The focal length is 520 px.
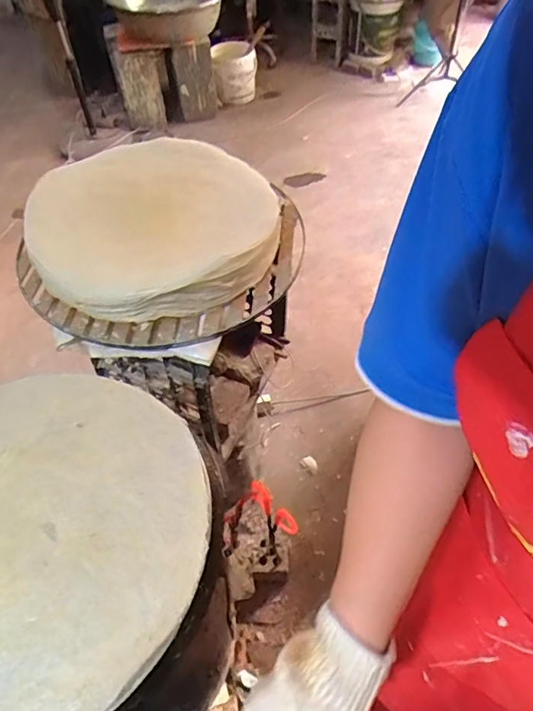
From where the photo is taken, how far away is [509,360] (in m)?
0.264

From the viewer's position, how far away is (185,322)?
2.465 feet

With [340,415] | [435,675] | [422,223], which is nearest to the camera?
[422,223]

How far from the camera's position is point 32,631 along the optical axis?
17.68 inches

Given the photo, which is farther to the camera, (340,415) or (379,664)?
(340,415)

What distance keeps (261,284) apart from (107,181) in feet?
1.049

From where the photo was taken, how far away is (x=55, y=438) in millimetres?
577

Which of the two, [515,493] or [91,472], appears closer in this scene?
[515,493]

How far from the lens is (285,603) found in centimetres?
128.7

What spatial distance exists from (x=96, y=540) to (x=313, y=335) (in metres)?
1.451

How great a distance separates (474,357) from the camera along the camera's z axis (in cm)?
29.7

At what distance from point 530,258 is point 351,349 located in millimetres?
1604

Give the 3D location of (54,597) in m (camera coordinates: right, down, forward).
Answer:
(-0.191, 0.218, 0.466)

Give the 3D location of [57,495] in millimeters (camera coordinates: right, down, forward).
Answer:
(-212, 142, 525)

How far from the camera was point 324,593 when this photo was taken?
1322 mm

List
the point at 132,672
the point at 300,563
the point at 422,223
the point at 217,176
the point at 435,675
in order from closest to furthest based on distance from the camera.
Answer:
the point at 422,223, the point at 132,672, the point at 435,675, the point at 217,176, the point at 300,563

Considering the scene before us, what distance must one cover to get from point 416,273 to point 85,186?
27.09 inches

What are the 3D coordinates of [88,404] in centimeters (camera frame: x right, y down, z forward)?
(-20.6, 5.7, 59.9)

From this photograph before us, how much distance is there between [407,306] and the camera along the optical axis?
349 mm

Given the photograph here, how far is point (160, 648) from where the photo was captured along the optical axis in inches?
17.21

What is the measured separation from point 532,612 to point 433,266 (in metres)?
0.275

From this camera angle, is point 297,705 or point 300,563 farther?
point 300,563

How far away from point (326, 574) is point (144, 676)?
38.65 inches
